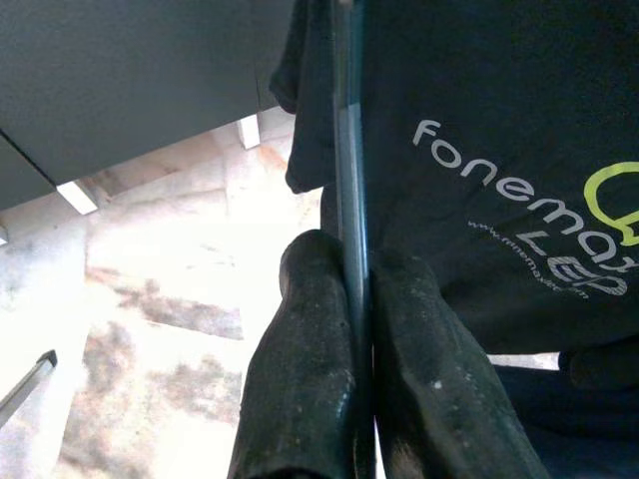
- Estimate depth: the spot at pixel (x=39, y=331). Tell me briefly.
- The depth is 32.1 inches.
- Estimate depth: the spot at pixel (x=200, y=322). Tell me briefly.
- The depth is 32.8 inches.
- Estimate depth: the spot at pixel (x=430, y=273). Tell me briefly.
- The depth is 3.1 inches.
- Estimate depth: the spot at pixel (x=163, y=215). Tell me briefly.
- The depth is 36.7 inches.
